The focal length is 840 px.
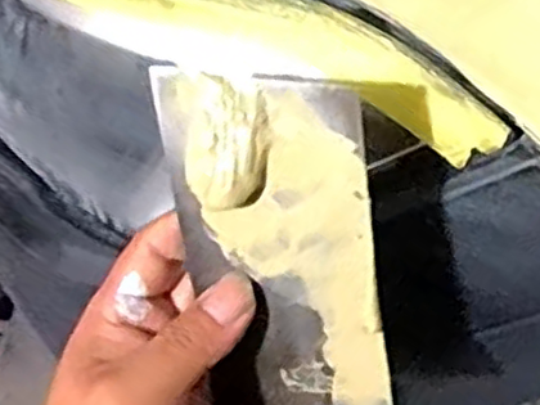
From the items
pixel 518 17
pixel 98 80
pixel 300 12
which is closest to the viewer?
pixel 518 17

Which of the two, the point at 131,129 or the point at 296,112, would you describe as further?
the point at 131,129

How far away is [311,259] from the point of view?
12.00 inches

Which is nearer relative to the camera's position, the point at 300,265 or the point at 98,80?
the point at 300,265

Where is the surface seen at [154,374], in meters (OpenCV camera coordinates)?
(-0.041, 0.062, 0.302)

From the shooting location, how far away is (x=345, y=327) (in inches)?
12.14

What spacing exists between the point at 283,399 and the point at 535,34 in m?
0.17

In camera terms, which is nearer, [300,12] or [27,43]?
[300,12]

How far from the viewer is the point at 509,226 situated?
0.32 m

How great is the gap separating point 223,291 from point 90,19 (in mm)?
134

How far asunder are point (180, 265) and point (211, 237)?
22 millimetres

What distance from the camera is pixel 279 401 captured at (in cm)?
32.9

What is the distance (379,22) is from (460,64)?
1.37 inches

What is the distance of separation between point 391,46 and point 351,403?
0.14 m

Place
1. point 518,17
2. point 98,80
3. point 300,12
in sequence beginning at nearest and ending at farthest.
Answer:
point 518,17
point 300,12
point 98,80

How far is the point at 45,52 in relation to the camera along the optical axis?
390 millimetres

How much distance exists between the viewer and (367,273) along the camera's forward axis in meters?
0.30

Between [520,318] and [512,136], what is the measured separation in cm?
8.0

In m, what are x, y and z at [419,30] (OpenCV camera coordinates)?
(0.054, -0.062, 0.303)

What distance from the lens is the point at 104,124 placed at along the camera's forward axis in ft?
1.28

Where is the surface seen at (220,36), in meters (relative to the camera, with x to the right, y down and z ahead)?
(-0.019, -0.065, 0.335)

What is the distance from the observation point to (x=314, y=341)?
12.42 inches

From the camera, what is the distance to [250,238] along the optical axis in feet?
1.02
